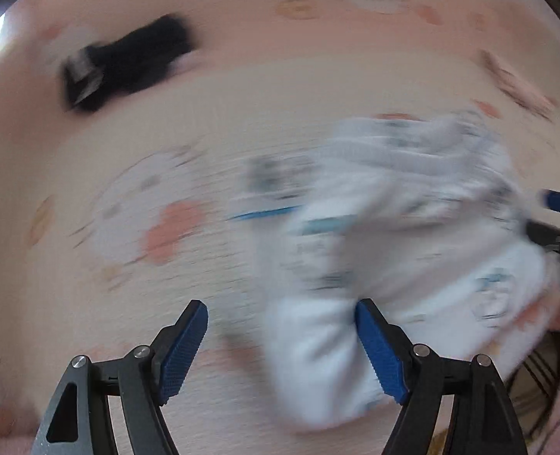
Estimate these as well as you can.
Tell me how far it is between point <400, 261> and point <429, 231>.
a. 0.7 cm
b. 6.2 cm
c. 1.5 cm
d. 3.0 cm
d

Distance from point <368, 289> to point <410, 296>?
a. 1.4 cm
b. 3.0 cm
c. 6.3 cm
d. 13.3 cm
b

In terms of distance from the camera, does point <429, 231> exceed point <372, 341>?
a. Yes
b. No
a

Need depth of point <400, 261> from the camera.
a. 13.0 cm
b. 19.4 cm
a

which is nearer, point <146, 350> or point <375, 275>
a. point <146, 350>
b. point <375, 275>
a

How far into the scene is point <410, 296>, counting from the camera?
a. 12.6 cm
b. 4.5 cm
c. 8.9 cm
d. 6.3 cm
a

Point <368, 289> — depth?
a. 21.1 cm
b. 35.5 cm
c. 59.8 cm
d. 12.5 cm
d

